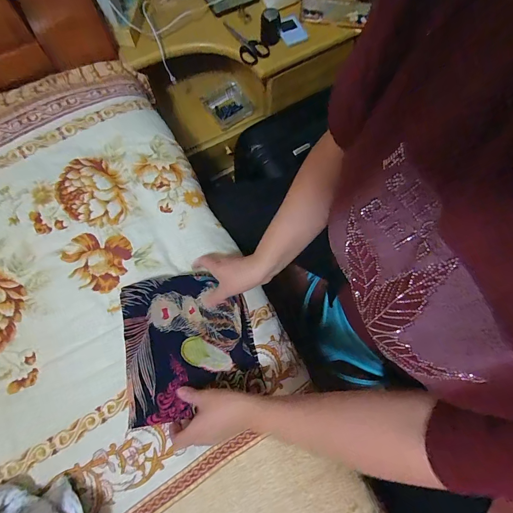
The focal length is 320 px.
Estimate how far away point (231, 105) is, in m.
0.81
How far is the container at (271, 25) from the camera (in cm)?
67.0
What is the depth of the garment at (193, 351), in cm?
48.6
